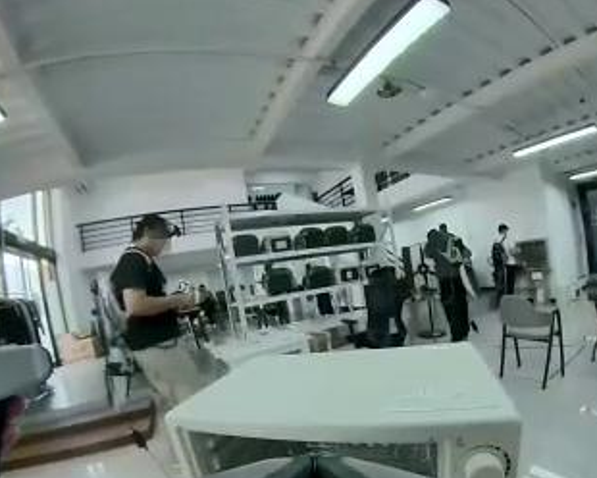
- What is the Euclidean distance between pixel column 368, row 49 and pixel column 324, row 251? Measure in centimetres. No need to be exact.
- ~187 centimetres
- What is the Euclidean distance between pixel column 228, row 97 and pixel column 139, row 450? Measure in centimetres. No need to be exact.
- ~309 centimetres
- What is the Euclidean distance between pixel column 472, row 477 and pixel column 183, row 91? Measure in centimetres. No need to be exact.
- ~287 centimetres
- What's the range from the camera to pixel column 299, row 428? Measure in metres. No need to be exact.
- ~0.26 metres
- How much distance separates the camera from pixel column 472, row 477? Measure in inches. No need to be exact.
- ~7 inches
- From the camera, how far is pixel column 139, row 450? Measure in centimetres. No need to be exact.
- ~177 centimetres
